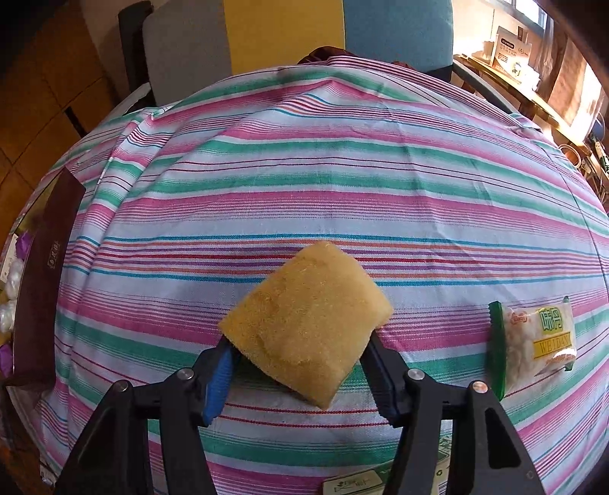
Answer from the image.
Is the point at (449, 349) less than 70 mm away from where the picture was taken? no
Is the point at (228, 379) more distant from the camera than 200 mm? no
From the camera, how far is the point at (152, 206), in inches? Depth: 6.6 in.
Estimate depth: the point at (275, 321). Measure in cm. Estimated at 9.6 cm.
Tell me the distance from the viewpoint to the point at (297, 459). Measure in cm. Around 8.9 cm.
